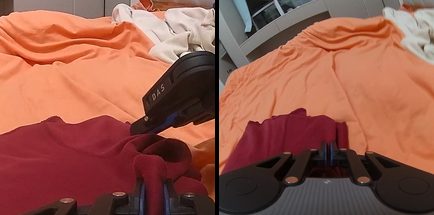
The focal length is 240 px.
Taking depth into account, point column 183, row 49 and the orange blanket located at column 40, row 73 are thirty-eight centimetres apart.
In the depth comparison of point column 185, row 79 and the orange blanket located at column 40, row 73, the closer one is point column 185, row 79.
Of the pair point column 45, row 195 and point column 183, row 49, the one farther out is point column 183, row 49.
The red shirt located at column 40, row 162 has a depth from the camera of twenty-two centimetres.
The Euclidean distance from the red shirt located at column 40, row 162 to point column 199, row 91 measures sixteen centimetres.
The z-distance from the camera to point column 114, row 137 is twenty-six centimetres.
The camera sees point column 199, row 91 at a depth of eighteen centimetres.
